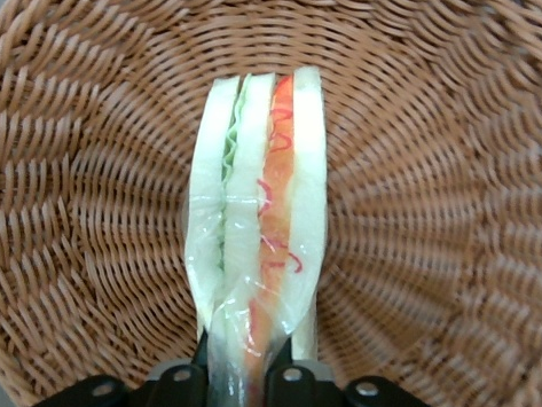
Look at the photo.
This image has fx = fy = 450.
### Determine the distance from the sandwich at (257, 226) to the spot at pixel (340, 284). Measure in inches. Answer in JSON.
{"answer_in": 4.0}

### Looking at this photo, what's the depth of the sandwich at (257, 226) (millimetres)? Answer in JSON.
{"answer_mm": 152}

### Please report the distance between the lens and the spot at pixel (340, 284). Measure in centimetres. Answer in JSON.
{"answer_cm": 23.7}

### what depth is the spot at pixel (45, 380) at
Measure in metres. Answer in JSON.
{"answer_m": 0.223}

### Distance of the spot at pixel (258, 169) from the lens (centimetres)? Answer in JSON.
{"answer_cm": 16.0}

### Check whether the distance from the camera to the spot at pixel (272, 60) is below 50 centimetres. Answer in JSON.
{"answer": true}

